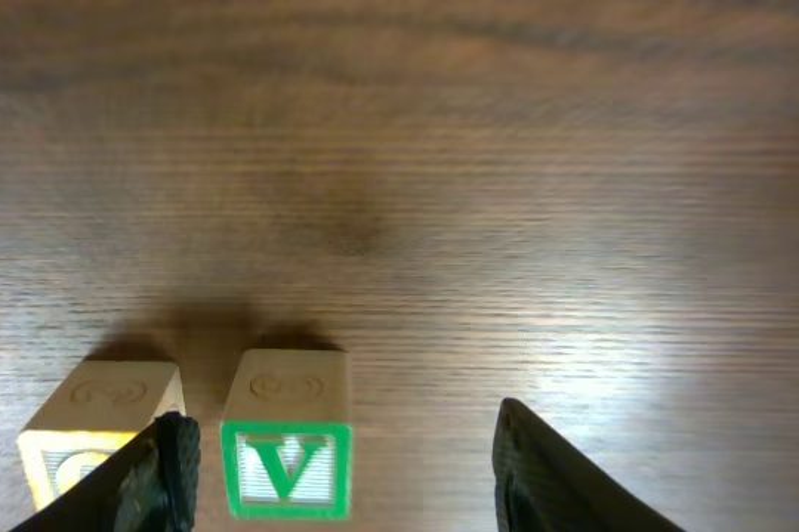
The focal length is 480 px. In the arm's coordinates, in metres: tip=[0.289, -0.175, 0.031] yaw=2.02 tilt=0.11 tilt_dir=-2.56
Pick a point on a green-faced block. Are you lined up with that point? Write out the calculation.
Green-faced block: at (287, 427)
Spot straight below the gripper: (328, 336)
Offset right in the image ≈ -0.009 m
Offset up in the image ≈ -0.008 m
Image right, in the arm's axes = (cos(yaw), sin(yaw)) = (cos(2.02), sin(2.02)) = (-0.434, 0.901)
Image up, in the arm's axes = (-sin(yaw), cos(yaw)) = (-0.901, -0.434)
Move = offset right × image right + offset up × image up = -0.009 × (-0.434, 0.901) + (-0.008) × (-0.901, -0.434) = (0.011, -0.005) m
Goal = tip + move = (0.289, -0.175) + (0.011, -0.005) = (0.300, -0.180) m
Distance to move = √(0.011² + (-0.005)²) = 0.012 m
Lined up (within 0.02 m)? 0.012 < 0.02, so yes
